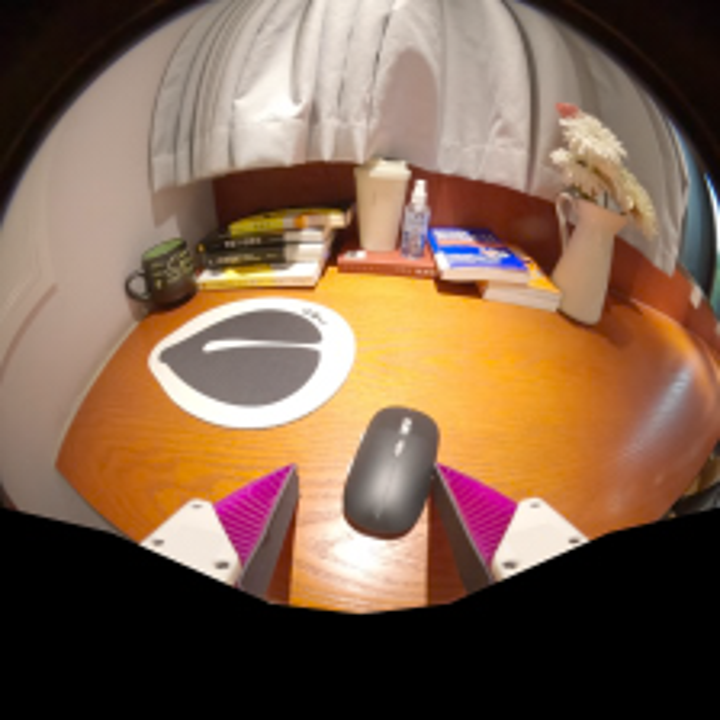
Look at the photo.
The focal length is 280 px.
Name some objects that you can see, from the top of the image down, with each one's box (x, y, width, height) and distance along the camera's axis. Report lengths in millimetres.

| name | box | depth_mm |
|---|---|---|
| white tumbler | [354, 158, 57, 93] | 378 |
| clear spray bottle | [402, 180, 29, 80] | 400 |
| book | [228, 202, 126, 36] | 406 |
| book | [428, 228, 99, 55] | 412 |
| book | [196, 228, 138, 26] | 420 |
| dark green mug | [125, 238, 71, 67] | 333 |
| book | [199, 238, 132, 29] | 413 |
| book | [338, 241, 99, 39] | 447 |
| book | [479, 248, 83, 64] | 382 |
| white and gray mousepad | [148, 299, 209, 129] | 291 |
| black computer mouse | [344, 408, 96, 129] | 164 |

